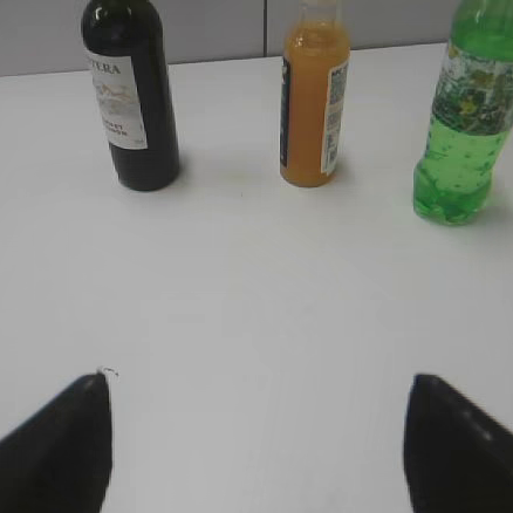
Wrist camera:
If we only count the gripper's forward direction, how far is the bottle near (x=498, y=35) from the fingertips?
About 26.9cm.
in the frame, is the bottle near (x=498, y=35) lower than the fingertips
No.
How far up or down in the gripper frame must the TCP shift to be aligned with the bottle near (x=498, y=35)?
7.9cm up.
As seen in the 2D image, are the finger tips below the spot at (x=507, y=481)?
No.
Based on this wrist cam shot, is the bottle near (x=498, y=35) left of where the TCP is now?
No.
